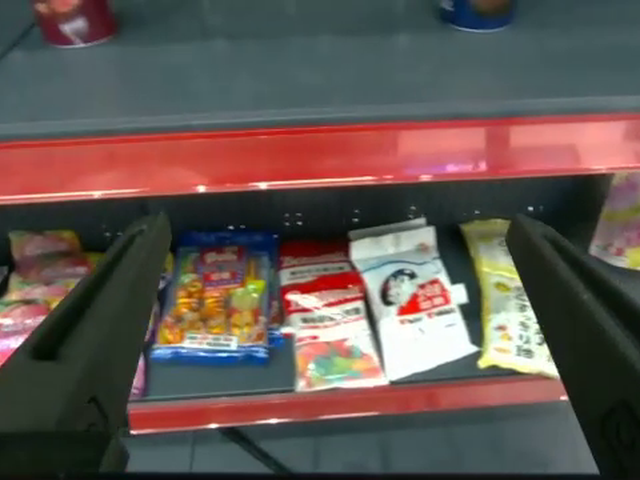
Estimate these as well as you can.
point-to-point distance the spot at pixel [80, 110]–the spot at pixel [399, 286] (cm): 47.5
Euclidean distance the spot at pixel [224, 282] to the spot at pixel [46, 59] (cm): 38.0
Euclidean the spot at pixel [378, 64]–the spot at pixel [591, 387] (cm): 30.8
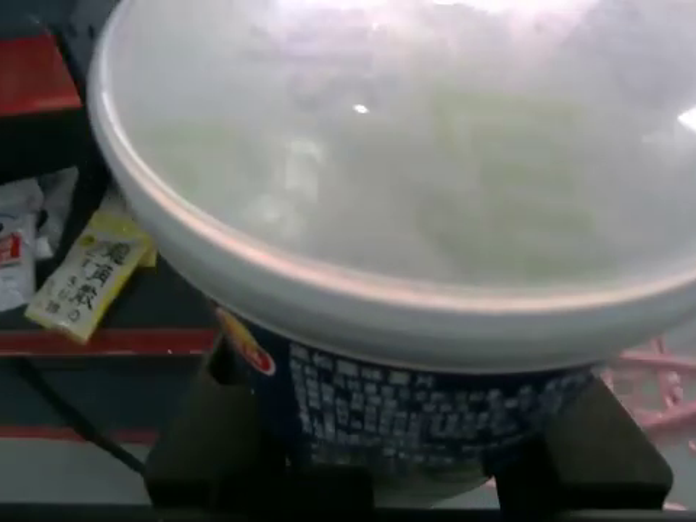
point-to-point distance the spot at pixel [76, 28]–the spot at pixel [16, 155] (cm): 66.0
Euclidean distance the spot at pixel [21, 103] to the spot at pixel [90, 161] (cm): 56.8
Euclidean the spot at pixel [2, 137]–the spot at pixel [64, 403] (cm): 60.4
